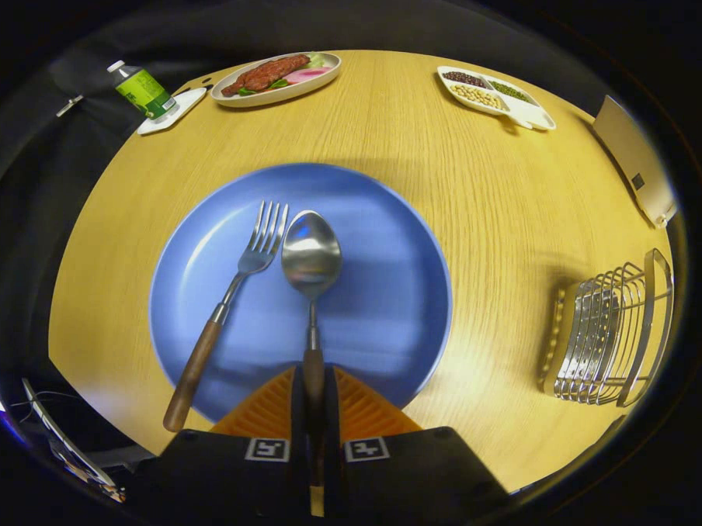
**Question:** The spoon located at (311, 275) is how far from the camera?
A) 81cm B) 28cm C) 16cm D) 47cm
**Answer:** C

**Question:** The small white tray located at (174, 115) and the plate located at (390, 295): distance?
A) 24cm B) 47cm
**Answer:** B

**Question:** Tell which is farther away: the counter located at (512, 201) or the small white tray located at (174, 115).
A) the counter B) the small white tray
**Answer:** B

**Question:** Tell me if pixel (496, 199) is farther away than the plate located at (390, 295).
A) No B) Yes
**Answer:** B

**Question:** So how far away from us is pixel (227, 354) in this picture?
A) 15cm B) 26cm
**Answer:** A

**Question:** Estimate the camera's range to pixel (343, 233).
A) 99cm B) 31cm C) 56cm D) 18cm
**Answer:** D

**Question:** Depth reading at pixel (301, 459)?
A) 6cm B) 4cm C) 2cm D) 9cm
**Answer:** A

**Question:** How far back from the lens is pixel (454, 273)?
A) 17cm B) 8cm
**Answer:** A

